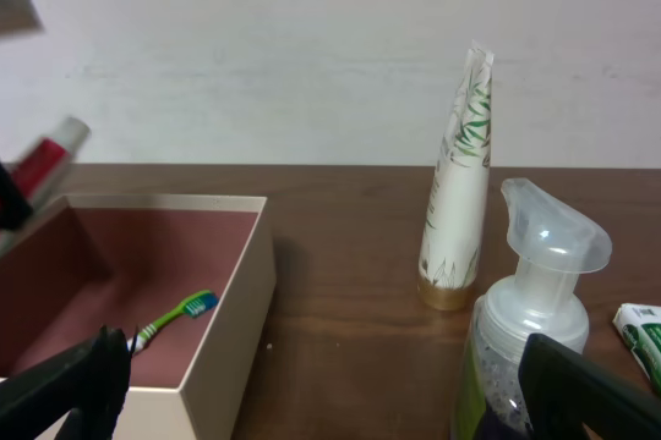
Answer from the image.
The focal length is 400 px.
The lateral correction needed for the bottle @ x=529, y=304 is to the right.
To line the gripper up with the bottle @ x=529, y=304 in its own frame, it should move 3.3 in right and 1.1 in down.
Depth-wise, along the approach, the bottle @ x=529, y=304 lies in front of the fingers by 2.4 in.
